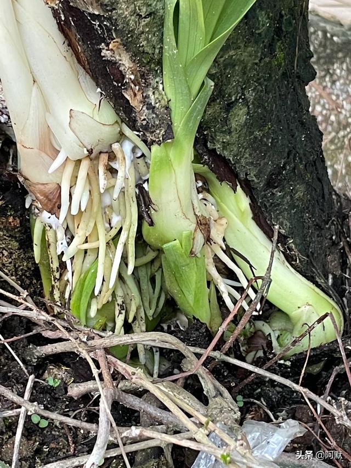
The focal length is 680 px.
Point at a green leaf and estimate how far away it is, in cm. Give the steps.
Position in the image: (187, 277)
Endpoints: (175, 240), (201, 320)
Size in the image = √((201 − 175)² + (320 − 240)²) = 84 px
True size ≈ 5.3 cm
Depth = focal length × true size / size in the image = 680 × 5.3 / 84 = 42.9 cm
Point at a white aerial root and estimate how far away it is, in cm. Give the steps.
Position in the image: (220, 281)
Endpoints: (204, 246), (245, 310)
Size in the image = √((245 − 204)² + (310 − 246)²) = 76 px
True size ≈ 5.0 cm
Depth = focal length × true size / size in the image = 680 × 5.0 / 76 = 44.7 cm
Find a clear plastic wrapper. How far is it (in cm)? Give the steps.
Position in the image: (258, 442)
Endpoints: (194, 461), (305, 430)
Size in the image = √((305 − 194)² + (461 − 430)²) = 115 px
True size ≈ 6.9 cm
Depth = focal length × true size / size in the image = 680 × 6.9 / 115 = 40.8 cm
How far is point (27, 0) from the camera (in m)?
0.380
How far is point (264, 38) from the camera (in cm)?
41.1
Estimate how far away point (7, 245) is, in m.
0.449
